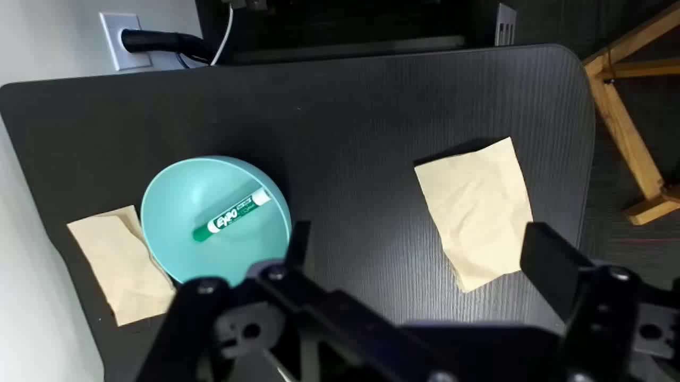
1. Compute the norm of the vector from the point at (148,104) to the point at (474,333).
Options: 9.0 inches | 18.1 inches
18.1 inches
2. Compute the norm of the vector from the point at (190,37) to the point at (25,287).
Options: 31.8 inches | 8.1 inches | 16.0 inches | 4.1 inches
31.8 inches
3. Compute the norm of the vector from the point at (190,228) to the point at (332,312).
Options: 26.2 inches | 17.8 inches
17.8 inches
